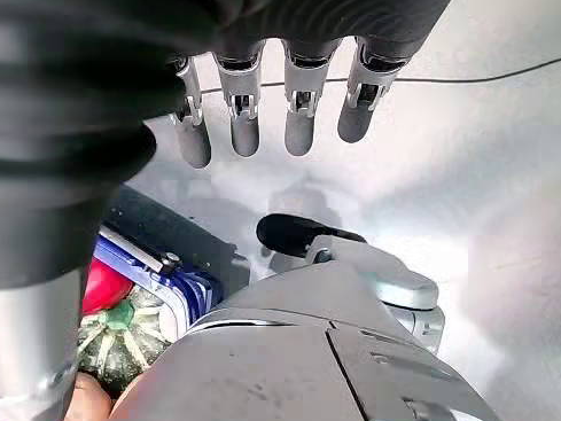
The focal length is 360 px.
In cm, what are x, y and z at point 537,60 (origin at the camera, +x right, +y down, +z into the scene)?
(39.3, -22.9, 59.2)

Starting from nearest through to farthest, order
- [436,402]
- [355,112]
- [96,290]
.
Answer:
[436,402], [355,112], [96,290]

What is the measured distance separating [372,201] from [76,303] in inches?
23.24

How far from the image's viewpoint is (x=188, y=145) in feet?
0.64

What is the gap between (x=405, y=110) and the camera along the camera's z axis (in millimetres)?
617

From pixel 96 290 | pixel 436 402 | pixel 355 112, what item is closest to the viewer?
pixel 436 402

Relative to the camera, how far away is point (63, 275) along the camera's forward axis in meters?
0.06

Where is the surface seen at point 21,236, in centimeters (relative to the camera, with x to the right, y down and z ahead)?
(-3.9, 0.4, 5.4)

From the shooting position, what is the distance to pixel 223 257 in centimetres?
65.9

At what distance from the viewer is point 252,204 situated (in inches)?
25.34

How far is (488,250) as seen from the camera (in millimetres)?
607

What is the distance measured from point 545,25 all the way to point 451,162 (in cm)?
23.7

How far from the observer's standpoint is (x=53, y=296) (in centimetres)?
6.4

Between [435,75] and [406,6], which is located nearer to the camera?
[406,6]

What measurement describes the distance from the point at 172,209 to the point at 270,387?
610 millimetres

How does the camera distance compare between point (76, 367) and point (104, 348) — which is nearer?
point (76, 367)

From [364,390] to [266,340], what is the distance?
52mm

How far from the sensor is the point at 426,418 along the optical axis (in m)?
0.07

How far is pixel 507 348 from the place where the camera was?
0.60 m

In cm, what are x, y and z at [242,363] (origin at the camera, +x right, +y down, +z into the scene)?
(-1.1, 4.5, 10.6)

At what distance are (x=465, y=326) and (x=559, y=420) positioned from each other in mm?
205

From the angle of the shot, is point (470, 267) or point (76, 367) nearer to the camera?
point (76, 367)

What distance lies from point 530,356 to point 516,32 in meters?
0.51
